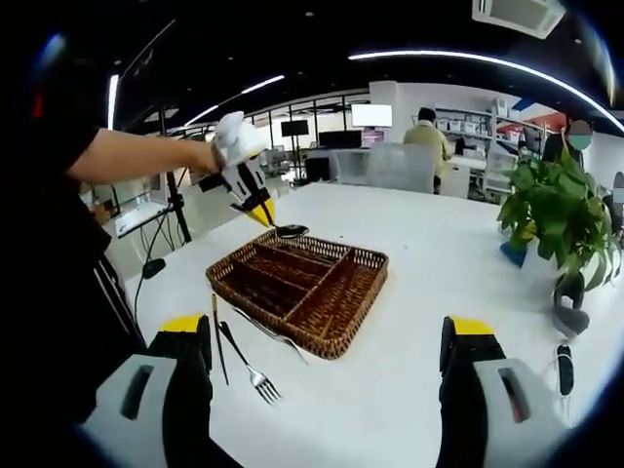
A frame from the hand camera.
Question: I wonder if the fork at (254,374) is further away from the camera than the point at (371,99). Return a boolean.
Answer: false

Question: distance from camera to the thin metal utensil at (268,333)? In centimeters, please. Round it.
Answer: around 32 centimeters

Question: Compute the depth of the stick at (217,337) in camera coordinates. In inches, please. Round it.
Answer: around 12 inches

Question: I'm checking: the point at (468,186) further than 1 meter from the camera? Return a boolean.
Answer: true

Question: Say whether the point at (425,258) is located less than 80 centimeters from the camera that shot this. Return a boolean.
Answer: true

